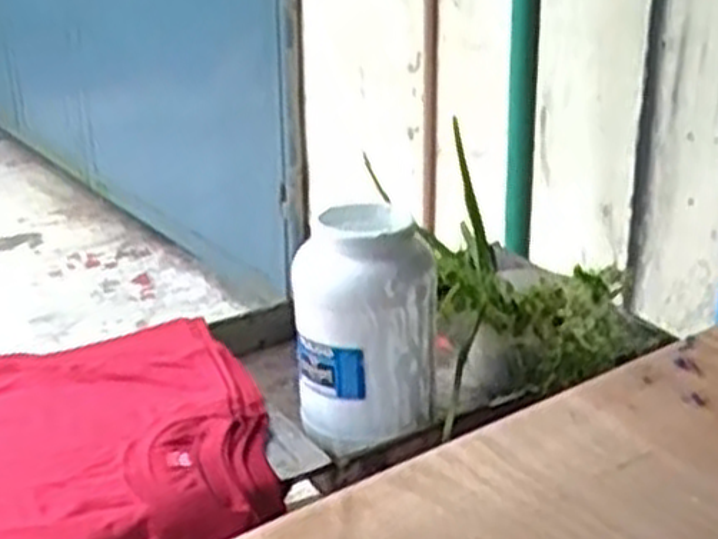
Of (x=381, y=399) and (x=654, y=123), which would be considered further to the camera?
(x=654, y=123)

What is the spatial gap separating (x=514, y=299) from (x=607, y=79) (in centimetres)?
90.0

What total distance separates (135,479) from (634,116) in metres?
1.32

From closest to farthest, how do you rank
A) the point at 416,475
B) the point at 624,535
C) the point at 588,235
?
the point at 624,535 < the point at 416,475 < the point at 588,235

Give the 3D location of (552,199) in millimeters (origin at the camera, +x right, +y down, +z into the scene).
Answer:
(392, -141, 2175)

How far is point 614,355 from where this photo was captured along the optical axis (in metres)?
1.22

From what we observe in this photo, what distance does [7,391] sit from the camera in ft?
3.98

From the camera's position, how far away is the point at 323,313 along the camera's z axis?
3.702ft

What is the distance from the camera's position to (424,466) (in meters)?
1.00

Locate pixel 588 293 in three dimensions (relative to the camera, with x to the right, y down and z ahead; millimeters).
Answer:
(279, 30, 1299)

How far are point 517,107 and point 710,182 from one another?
363 millimetres

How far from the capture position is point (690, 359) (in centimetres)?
116.5

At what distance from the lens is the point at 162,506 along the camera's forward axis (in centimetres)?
99.1

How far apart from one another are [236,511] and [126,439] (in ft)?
0.57

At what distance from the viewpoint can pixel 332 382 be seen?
46.18 inches

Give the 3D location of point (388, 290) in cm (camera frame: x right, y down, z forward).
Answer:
(3.0, 2.2, 109.5)

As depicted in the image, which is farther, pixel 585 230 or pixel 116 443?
pixel 585 230

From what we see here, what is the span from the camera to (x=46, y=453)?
1.07 meters

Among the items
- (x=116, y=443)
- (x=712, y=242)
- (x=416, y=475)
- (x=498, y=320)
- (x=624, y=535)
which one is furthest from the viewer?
(x=712, y=242)

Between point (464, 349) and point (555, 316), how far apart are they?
0.12 metres

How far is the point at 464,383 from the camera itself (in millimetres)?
1248

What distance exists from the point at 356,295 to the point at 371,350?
7.3 cm

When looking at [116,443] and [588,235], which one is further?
[588,235]
